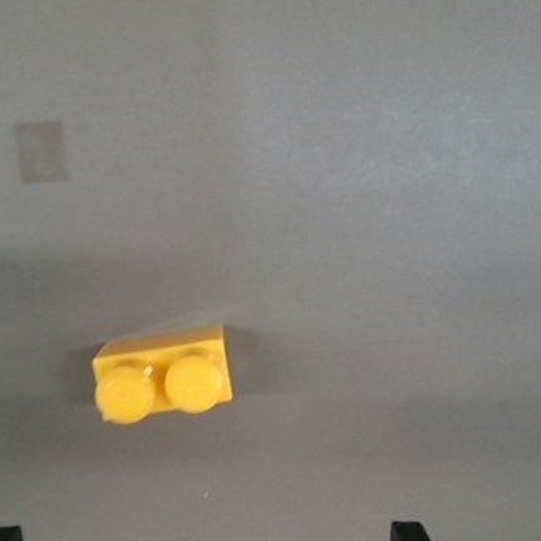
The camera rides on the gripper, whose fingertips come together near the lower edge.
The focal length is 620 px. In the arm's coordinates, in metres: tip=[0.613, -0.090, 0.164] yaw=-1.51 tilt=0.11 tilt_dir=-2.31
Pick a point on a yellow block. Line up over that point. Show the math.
Yellow block: at (174, 371)
Going straight down, the gripper lands at: (206, 395)
Error right in the picture ≈ -0.014 m
Error up in the picture ≈ 0.012 m
Picture right, in the arm's axes = (cos(yaw), sin(yaw)) = (cos(-1.51), sin(-1.51)) = (0.061, -0.998)
Picture up, in the arm's axes = (-sin(yaw), cos(yaw)) = (0.998, 0.061)
Move = error right * picture right + error up * picture up = -0.014 * (0.061, -0.998) + 0.012 * (0.998, 0.061) = (0.011, 0.015) m
New position = tip + move = (0.613, -0.090) + (0.011, 0.015) = (0.624, -0.075) m
Distance to move = sqrt(0.011^2 + 0.015^2) = 0.019 m
Lined up to begin with (within 0.02 m)? 0.019 < 0.02, so yes
